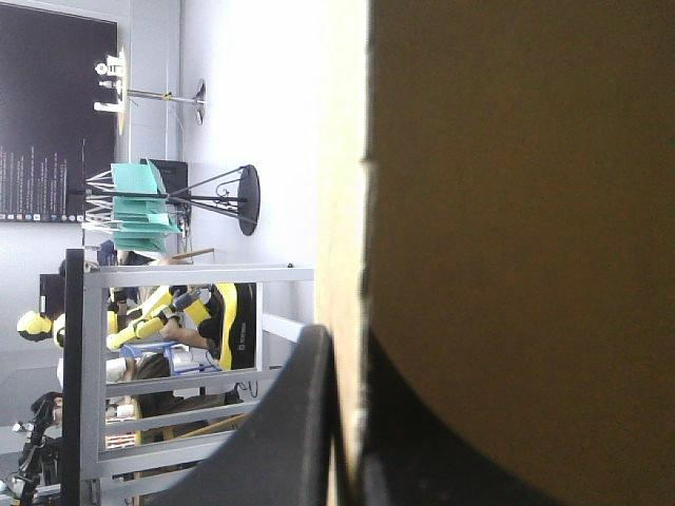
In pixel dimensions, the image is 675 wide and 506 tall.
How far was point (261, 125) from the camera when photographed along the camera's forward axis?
3.73 m

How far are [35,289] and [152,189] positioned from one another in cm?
193.2

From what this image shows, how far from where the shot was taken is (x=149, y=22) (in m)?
5.47

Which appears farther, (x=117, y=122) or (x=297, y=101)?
(x=117, y=122)

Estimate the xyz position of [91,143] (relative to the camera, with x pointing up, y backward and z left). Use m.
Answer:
(0.777, -4.890, 2.252)

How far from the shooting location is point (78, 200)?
11.326 feet

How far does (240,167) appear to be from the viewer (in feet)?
13.04

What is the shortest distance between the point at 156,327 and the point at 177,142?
2522mm

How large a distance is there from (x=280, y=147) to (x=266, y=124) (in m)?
0.31

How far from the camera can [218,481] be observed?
63 millimetres

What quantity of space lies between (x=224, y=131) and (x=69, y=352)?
10.483 ft

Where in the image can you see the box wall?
(505, 211)

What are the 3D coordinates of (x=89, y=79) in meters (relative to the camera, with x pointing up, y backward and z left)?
(1.400, -4.983, 2.311)

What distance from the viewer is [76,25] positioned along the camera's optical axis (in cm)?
500.5

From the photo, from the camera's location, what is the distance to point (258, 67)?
3780 mm

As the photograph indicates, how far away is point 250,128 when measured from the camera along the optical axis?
388.9cm

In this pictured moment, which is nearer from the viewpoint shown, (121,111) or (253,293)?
(253,293)
